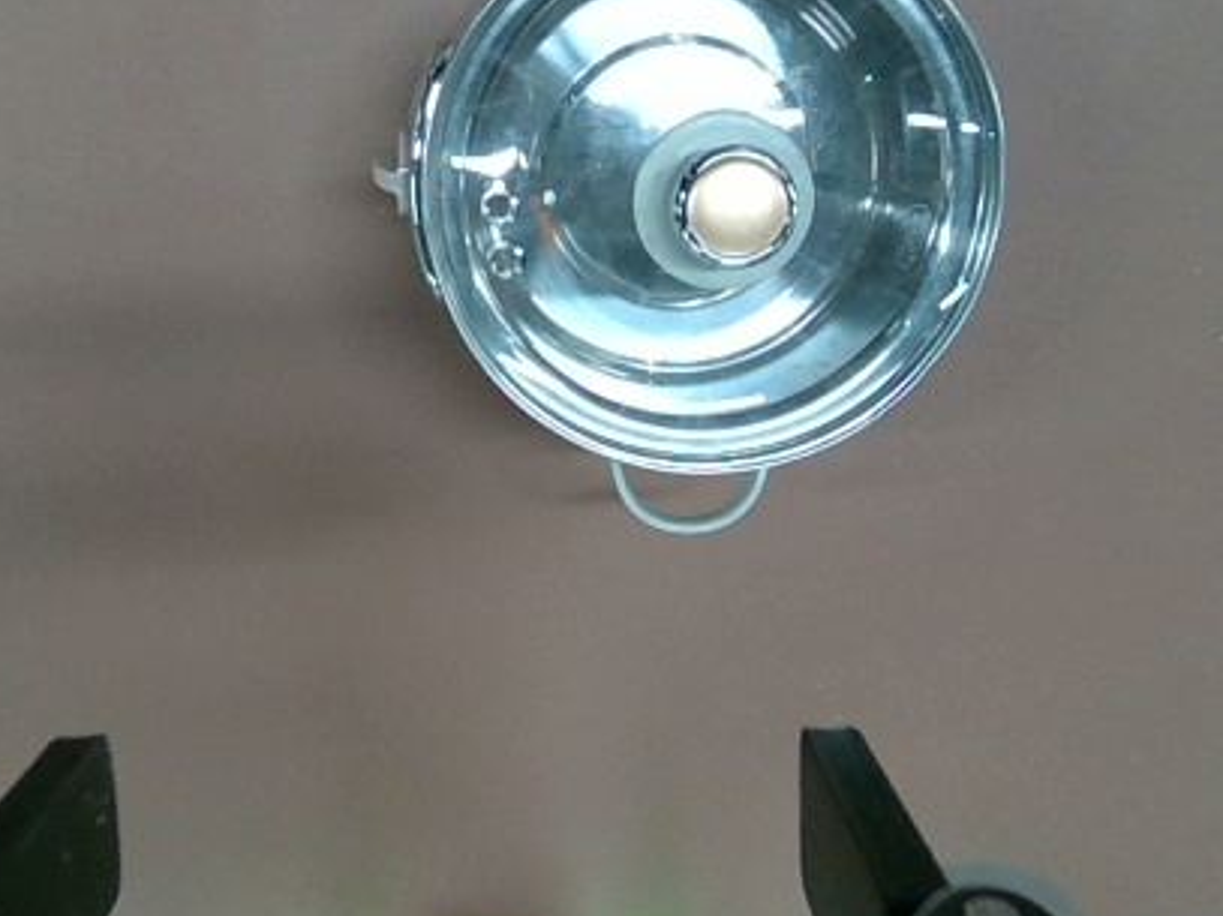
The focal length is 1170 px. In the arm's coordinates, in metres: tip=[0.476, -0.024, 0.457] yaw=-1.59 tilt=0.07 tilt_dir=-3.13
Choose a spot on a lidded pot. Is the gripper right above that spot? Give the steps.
Lidded pot: pixel (710, 175)
Where the gripper would land: (501, 317)
Offset right in the picture ≈ 0.080 m
Offset up in the picture ≈ 0.065 m
Picture right, in the arm's axes = (cos(yaw), sin(yaw)) = (cos(-1.59), sin(-1.59)) = (-0.019, -1.000)
Picture up, in the arm's axes = (-sin(yaw), cos(yaw)) = (1.000, -0.019)
Move = offset right × picture right + offset up × picture up = 0.080 × (-0.019, -1.000) + 0.065 × (1.000, -0.019) = (0.063, -0.081) m
Goal = tip + move = (0.476, -0.024) + (0.063, -0.081) = (0.539, -0.105) m
Distance to move = √(0.063² + (-0.081)²) = 0.103 m
Lined up (within 0.02 m)? 0.103 ≥ 0.02, so no
